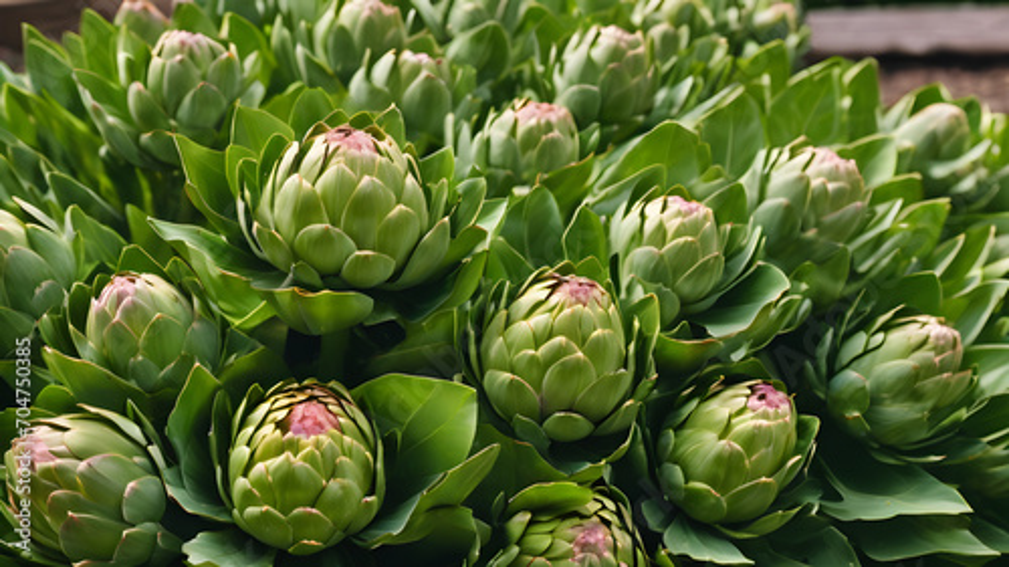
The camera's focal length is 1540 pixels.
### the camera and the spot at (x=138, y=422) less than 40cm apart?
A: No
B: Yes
A

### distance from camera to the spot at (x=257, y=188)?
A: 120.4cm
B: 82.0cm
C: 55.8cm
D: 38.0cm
B

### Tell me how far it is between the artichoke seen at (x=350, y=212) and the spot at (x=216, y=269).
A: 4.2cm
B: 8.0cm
B

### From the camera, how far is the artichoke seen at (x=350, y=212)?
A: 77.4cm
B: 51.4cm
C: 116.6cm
A

